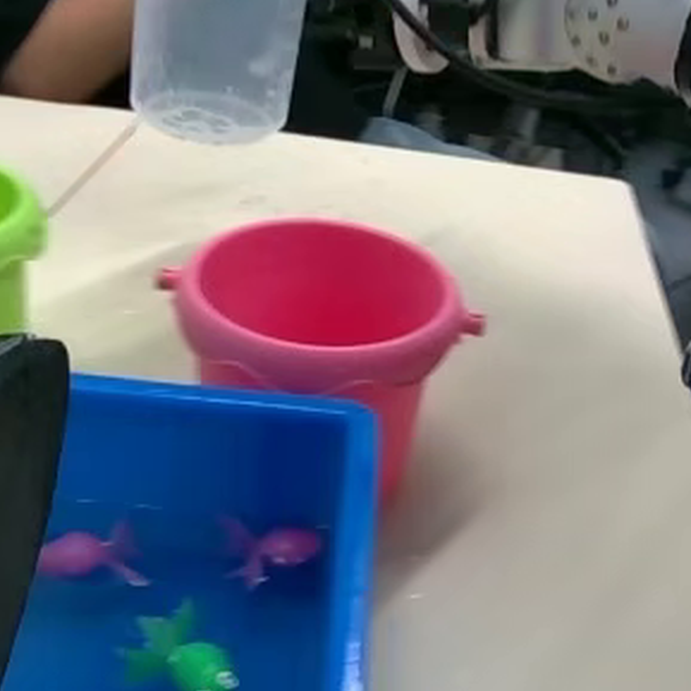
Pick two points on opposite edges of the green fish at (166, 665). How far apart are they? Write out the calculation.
True size: about 2.7 cm
Opposite edges: (131, 681), (212, 645)
Size in the image = sqrt((212 - 131)^2 + (681 - 645)^2) = 89 px
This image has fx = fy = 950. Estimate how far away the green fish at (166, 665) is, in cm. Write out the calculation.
Distance = focal length * true size / size in the image = 950 * 2.7 / 89 = 28.8 cm
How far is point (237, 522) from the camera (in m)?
0.350
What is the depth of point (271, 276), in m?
0.433
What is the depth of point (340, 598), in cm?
25.9
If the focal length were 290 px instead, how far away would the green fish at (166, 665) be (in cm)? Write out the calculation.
Distance = focal length * true size / size in the image = 290 * 2.7 / 89 = 8.8 cm
